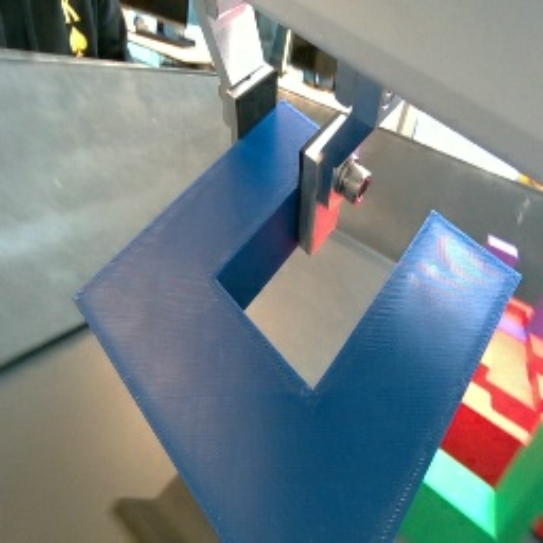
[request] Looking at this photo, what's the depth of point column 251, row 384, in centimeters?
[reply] Roughly 10.1cm.
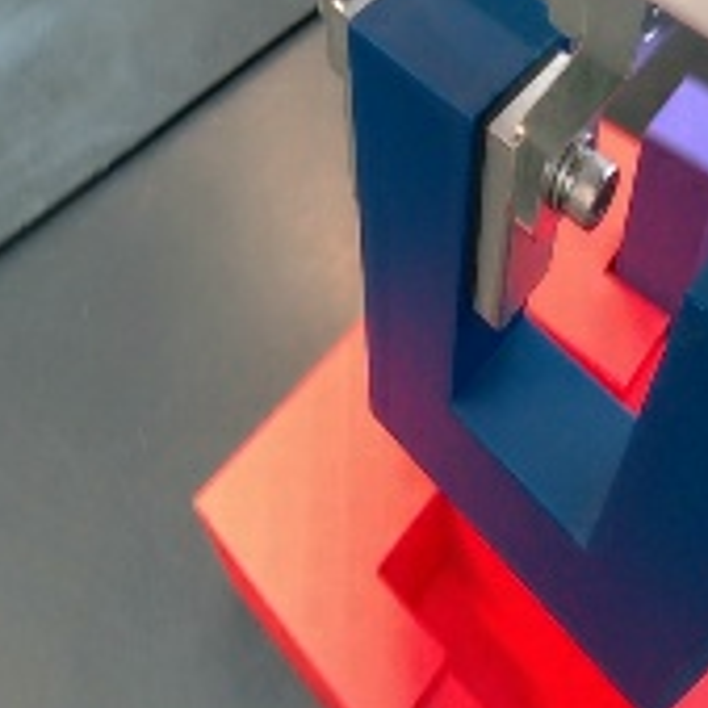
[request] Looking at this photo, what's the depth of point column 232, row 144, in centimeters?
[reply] Roughly 42.1cm.
